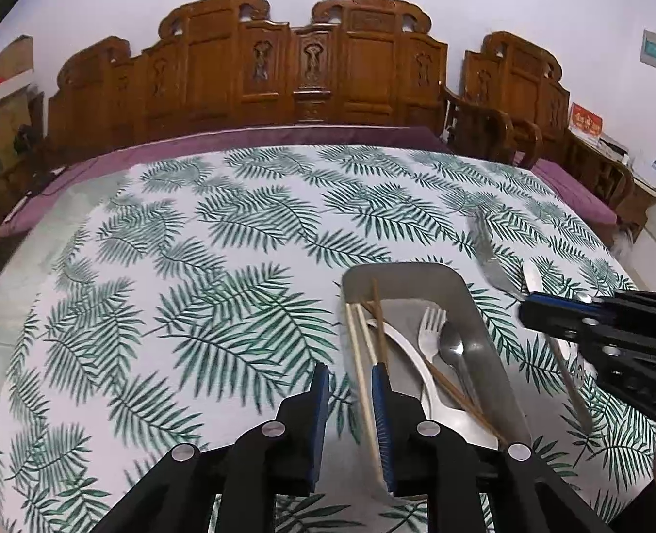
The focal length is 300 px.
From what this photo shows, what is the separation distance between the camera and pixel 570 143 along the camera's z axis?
1150mm

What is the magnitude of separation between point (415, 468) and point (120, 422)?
275 millimetres

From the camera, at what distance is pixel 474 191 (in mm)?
549

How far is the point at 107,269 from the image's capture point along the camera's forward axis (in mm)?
352

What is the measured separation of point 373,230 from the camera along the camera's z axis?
1.381ft

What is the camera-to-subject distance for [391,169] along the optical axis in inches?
23.28

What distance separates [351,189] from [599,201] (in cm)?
126.5

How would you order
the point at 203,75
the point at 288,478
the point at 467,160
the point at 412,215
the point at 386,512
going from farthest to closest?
the point at 203,75
the point at 467,160
the point at 412,215
the point at 386,512
the point at 288,478

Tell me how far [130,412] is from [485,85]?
5.505ft

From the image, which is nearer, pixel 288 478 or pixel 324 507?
pixel 288 478

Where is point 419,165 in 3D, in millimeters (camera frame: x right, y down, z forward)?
(201, -230, 621)

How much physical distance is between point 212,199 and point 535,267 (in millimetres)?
517

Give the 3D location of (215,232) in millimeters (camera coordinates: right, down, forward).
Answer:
(-163, -51, 410)

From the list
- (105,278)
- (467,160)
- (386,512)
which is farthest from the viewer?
(467,160)

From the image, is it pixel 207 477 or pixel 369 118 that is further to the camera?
pixel 369 118

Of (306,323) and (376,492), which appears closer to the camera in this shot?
(376,492)

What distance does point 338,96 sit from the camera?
115.7 centimetres

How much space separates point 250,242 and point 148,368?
0.209 metres

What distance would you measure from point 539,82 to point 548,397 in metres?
1.670

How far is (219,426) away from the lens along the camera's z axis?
214mm

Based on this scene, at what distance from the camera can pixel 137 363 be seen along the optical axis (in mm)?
251

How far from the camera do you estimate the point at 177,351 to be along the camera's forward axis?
265 mm

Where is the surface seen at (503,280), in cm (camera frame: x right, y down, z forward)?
(23.9, 1.4, 35.6)
